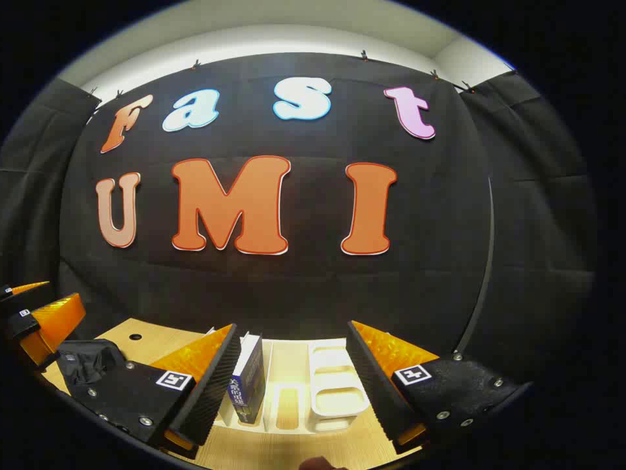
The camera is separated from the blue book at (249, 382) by 27.2 cm.
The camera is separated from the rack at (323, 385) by 28.9 cm.
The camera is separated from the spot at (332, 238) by 62.9 cm.
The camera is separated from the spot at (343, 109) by 58.2 cm.
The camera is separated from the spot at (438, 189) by 65.1 cm.
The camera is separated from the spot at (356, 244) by 63.8 cm.
